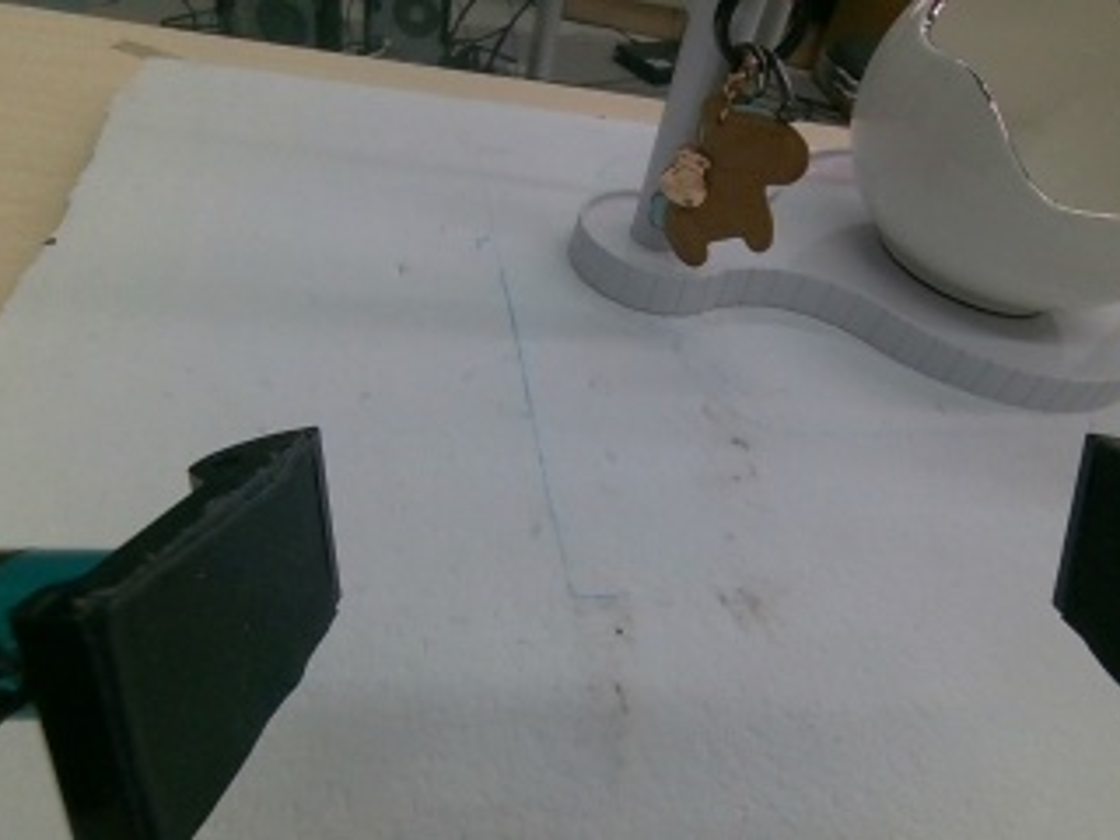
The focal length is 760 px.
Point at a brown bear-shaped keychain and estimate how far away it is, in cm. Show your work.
Location: (750, 148)
Edge pixels: (693, 262), (761, 113)
Apparent size = √((761 − 693)² + (262 − 113)²) = 164 px
True size ≈ 5.2 cm
Distance = focal length × true size / apparent size = 760 × 5.2 / 164 = 24.1 cm
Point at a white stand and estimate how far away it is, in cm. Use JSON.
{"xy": [1058, 358], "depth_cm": 28.0}
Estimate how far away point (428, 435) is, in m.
0.20
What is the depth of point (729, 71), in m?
0.22
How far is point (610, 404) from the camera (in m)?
0.23
